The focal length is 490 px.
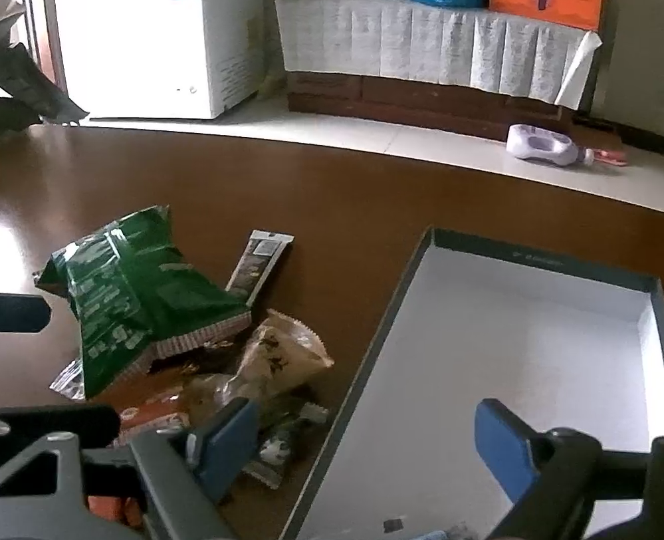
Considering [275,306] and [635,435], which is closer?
[635,435]

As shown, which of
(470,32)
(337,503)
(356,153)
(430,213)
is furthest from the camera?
(470,32)

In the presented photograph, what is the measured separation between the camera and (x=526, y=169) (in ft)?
5.006

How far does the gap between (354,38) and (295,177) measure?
1.442 metres

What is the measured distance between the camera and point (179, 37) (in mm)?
1697

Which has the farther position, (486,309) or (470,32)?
(470,32)

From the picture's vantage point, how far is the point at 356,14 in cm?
162.8

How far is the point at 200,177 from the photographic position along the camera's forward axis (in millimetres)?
482

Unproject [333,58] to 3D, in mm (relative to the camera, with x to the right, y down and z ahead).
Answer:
(0, -811, 1773)

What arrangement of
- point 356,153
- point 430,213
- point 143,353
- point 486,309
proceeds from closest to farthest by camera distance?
point 143,353 < point 486,309 < point 430,213 < point 356,153

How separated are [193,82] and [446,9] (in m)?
0.998

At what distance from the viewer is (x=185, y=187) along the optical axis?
46.8 cm

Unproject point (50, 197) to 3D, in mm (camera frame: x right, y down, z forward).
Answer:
(-310, -81, 475)

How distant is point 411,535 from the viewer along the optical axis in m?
0.193

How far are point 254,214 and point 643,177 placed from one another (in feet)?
5.524

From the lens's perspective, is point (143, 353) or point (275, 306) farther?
point (275, 306)

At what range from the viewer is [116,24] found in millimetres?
1737

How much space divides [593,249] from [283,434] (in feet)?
0.981

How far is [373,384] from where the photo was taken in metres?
0.266

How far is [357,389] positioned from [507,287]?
0.499 ft

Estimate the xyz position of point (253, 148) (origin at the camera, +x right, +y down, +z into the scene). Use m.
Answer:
(-0.088, -0.135, 0.536)

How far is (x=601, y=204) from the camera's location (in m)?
0.437

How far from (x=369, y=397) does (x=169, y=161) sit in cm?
38.1
